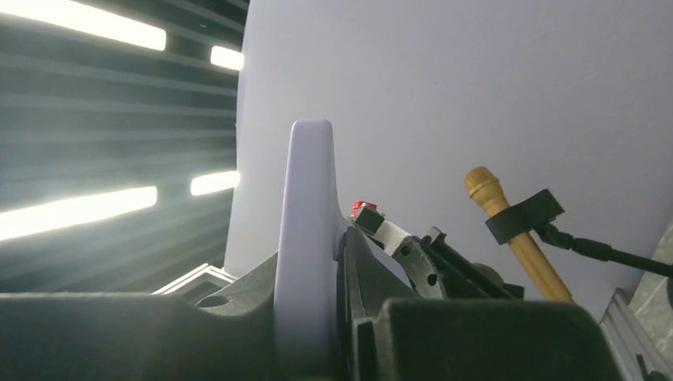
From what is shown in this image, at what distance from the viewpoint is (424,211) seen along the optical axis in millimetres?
739

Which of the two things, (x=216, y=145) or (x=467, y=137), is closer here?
(x=467, y=137)

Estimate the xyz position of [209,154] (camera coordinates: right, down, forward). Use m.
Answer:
(-0.980, -0.278, 2.749)

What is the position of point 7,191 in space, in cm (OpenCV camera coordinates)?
(-155.3, 0.4, 168.2)

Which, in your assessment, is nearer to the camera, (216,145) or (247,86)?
(247,86)

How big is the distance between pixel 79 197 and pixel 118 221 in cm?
34.3

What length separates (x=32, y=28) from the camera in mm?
1578

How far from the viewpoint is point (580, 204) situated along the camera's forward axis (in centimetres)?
62.0

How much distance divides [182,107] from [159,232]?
0.921 meters

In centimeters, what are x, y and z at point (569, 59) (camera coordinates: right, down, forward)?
(39.3, -22.1, 58.1)

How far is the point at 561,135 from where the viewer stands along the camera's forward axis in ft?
1.999

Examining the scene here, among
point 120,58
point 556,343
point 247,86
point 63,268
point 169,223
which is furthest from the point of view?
point 169,223

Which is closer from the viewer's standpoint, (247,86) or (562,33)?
(562,33)

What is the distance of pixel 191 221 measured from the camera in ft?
9.349

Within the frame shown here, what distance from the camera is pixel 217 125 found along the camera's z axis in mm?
2711

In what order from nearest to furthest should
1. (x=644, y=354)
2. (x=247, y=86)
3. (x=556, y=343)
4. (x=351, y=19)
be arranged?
(x=556, y=343) < (x=644, y=354) < (x=351, y=19) < (x=247, y=86)

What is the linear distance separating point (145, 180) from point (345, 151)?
200.6 centimetres

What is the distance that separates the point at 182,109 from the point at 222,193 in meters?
0.862

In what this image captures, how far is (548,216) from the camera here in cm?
48.0

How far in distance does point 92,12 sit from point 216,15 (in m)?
0.833

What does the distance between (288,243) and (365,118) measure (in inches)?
27.05

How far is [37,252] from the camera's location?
74.91 inches

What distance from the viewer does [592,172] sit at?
0.602m
